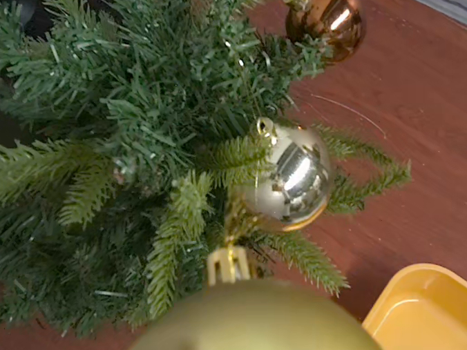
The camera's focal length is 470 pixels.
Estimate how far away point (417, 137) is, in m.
0.62
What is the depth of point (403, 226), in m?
0.56
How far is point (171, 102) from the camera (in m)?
0.21
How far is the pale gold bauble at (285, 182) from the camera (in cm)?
22.0
